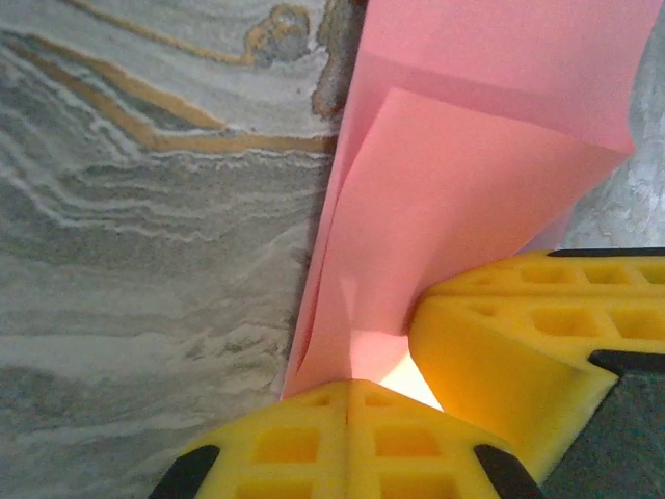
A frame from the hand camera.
The spot at pixel [201, 347] sits 6 cm from the camera.
The depth of the spot at pixel [211, 128] is 5 cm.
The spot at pixel [373, 301] lies at roughly 8 cm from the camera.
A straight line from the spot at pixel [526, 355] to the spot at pixel [642, 420] would be 2 cm long.
